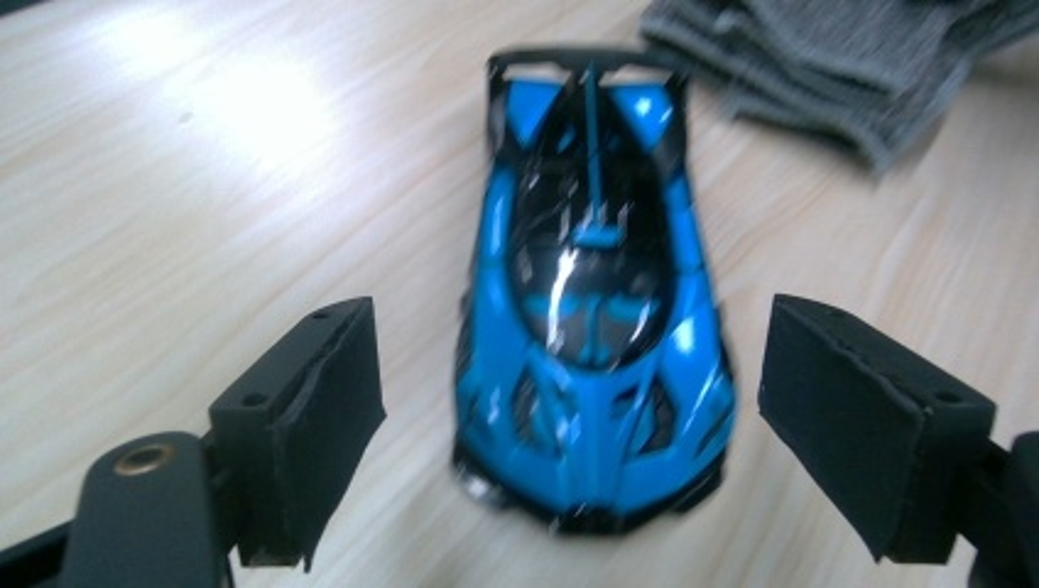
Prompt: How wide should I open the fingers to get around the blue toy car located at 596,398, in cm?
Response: 6.2 centimetres

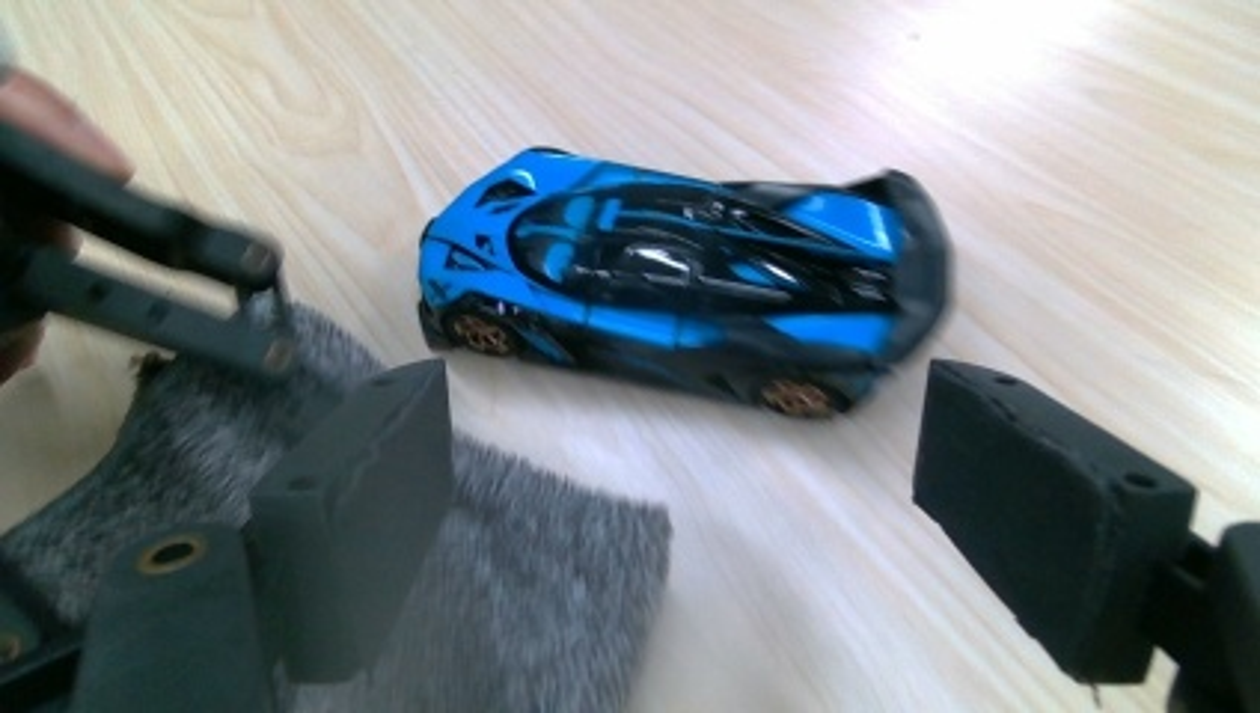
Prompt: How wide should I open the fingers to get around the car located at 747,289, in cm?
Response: 6.2 centimetres

